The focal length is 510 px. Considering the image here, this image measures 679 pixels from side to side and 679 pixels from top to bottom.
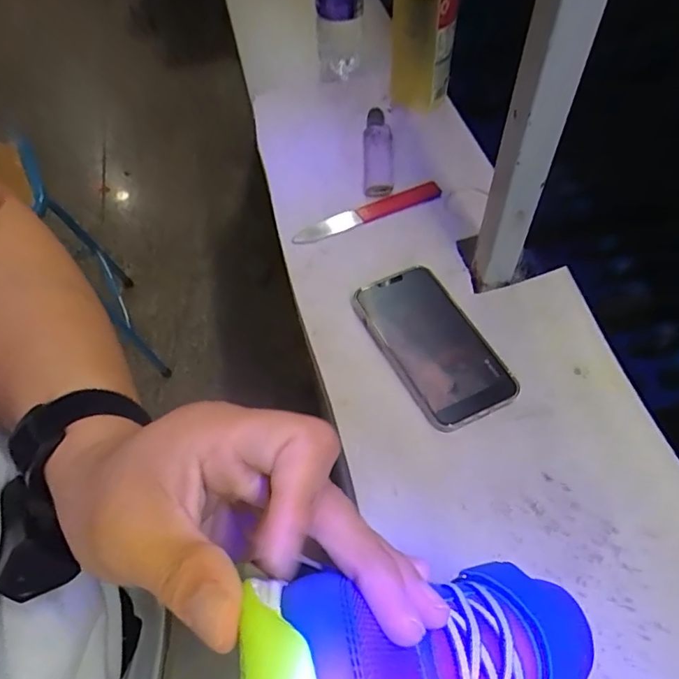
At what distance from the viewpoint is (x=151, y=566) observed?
0.157m

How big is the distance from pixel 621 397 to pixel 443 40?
445 millimetres

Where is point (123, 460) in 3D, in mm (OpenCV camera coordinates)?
(-79, 46, 182)

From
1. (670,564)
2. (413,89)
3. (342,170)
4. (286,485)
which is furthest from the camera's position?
(413,89)

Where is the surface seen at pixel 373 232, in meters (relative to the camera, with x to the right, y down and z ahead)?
(0.037, -0.102, 0.547)

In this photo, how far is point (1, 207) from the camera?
12.91 inches

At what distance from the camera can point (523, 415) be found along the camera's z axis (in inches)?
15.84

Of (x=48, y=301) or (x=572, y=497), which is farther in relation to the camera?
(x=572, y=497)

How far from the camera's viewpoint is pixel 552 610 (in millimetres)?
205

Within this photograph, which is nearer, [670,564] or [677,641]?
[677,641]

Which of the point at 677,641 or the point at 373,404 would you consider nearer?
the point at 677,641

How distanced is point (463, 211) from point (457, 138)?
11.7 cm

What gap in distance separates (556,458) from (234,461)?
0.296 m

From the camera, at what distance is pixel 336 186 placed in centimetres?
59.2

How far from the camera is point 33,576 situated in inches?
9.13

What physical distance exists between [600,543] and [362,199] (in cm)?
41.2

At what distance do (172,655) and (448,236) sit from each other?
1.479ft

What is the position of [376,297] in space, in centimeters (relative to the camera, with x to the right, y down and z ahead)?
(3.6, -3.2, 47.9)

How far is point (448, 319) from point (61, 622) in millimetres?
365

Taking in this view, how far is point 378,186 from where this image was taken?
576 mm

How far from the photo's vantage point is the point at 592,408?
0.406m

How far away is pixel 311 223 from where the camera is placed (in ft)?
1.810

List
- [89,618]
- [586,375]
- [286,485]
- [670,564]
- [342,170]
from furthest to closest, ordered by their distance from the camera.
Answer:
[342,170]
[586,375]
[670,564]
[89,618]
[286,485]
